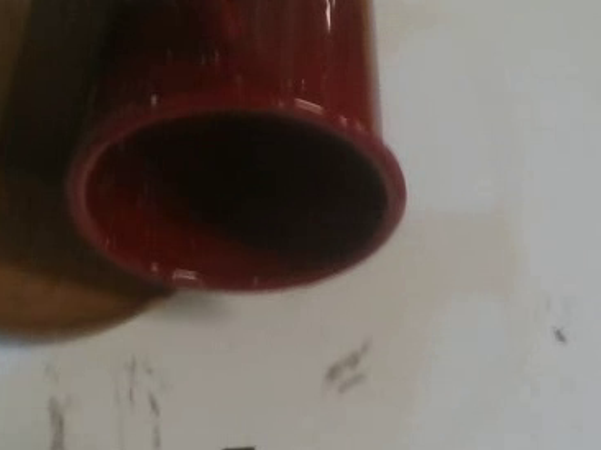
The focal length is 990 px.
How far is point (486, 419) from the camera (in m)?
0.40
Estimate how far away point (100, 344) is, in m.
0.35
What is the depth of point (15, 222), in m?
0.35
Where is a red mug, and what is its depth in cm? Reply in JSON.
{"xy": [233, 169], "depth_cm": 35.8}
